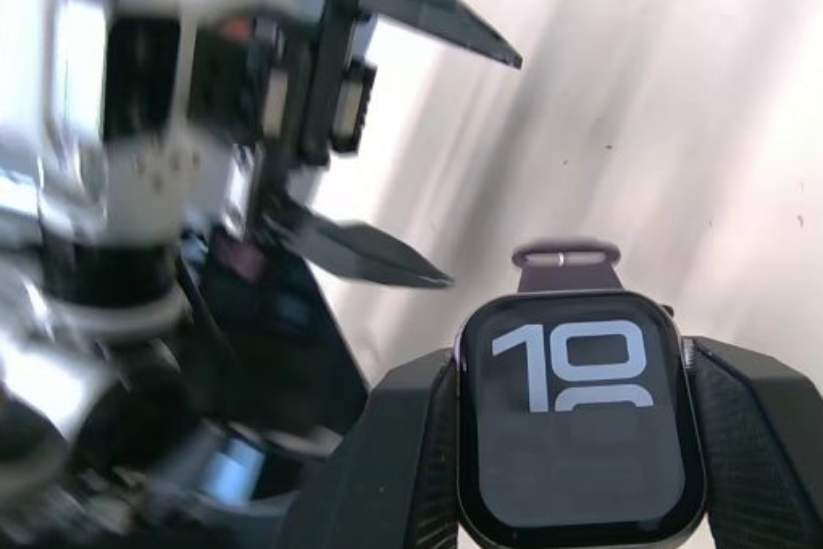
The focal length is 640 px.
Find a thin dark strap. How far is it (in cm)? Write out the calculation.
Position in the image: (555, 265)
Endpoints: (519, 267), (617, 263)
Size in the image = √((617 - 519)² + (267 - 263)²) = 98 px
Physical size ≈ 2.0 cm
Distance = focal length × physical size / size in the image = 640 × 2.0 / 98 = 13.1 cm
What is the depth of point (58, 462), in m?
0.297
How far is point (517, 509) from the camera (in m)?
0.084
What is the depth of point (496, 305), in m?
0.101
